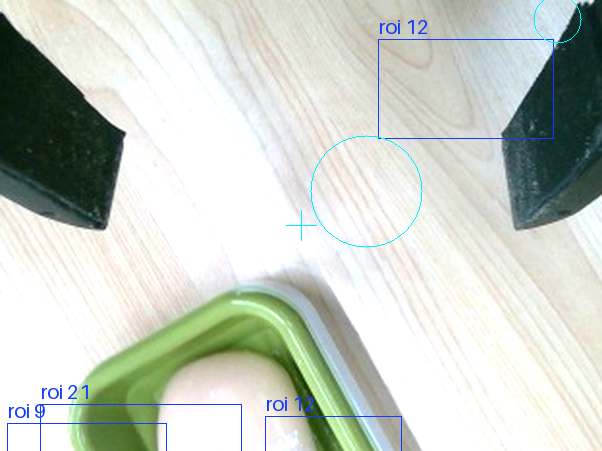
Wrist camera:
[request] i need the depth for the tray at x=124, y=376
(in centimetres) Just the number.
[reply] 15.1
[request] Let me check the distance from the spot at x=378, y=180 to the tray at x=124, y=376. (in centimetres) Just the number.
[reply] 11.8
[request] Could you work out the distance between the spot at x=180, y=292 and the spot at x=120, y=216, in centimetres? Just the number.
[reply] 4.2
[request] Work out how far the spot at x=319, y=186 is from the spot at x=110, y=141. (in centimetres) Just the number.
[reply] 9.1
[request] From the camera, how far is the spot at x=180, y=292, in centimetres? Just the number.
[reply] 18.3
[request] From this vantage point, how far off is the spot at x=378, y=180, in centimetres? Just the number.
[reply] 16.7
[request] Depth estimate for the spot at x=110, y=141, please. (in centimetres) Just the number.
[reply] 9.6
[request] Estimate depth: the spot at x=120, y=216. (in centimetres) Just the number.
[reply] 18.8
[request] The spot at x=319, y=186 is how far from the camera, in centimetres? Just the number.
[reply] 17.2
